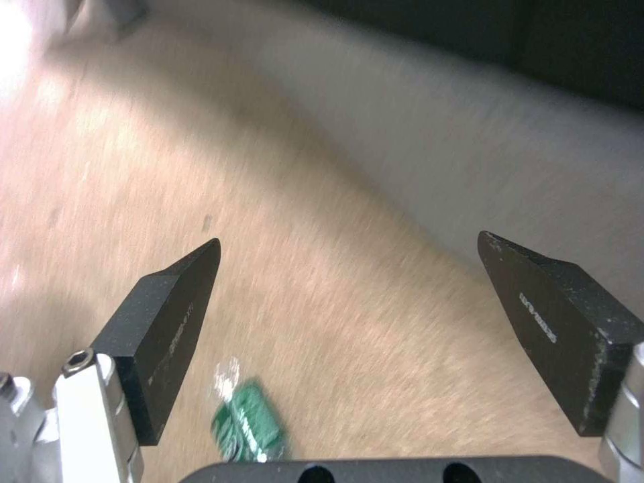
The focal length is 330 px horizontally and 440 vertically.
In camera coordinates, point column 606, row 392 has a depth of 78 mm.
